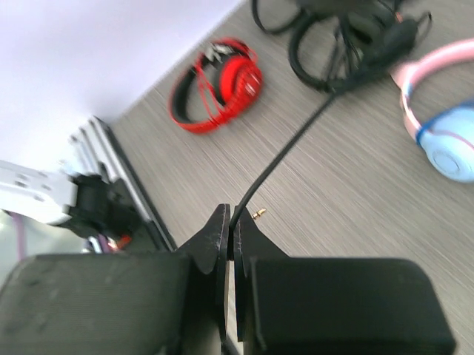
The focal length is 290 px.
Input: distance camera the headphones at 235,86
Give it in inches. Just the number.
Output: 18.9
Input: The headphones at 235,86: how wide, in inches? Just the number.
Output: 7.5
